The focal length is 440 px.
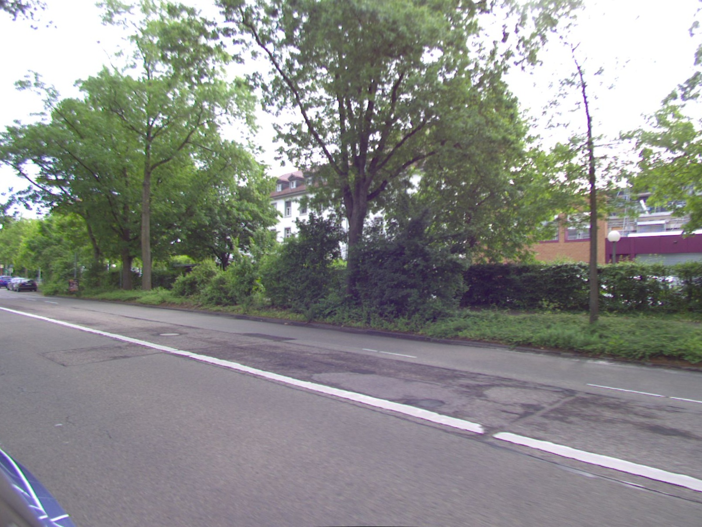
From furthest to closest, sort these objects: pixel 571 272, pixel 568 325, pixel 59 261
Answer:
pixel 59 261 > pixel 571 272 > pixel 568 325

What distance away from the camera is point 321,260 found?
16.6m

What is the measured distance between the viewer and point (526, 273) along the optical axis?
61.1 ft

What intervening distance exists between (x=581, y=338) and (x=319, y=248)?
32.3ft

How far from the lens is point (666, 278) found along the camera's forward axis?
15927 millimetres

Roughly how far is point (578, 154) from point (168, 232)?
94.7ft

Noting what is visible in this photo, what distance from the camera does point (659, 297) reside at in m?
16.0

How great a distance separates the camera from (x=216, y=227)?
120 ft

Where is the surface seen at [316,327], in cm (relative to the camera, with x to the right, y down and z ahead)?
(-105, 190, 1346)

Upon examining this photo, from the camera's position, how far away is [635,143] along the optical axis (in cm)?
907

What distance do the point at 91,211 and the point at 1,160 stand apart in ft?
24.1

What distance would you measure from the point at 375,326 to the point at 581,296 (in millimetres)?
9385

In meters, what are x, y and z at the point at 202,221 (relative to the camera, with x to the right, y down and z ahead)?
(-11.90, -3.26, 35.63)

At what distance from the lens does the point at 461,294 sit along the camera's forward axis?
41.8ft

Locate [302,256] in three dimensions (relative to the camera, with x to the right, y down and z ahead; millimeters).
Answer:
(-1837, -255, 16781)

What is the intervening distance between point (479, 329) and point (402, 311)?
9.29 feet

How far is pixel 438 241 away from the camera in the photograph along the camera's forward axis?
12.7 meters

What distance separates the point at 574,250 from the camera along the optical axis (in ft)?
102

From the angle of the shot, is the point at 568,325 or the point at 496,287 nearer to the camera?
the point at 568,325

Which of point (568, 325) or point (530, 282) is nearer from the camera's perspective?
point (568, 325)

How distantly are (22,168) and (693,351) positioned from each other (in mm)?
38789

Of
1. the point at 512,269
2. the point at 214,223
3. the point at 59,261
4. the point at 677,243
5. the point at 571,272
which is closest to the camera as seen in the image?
the point at 571,272

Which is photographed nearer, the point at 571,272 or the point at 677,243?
the point at 571,272
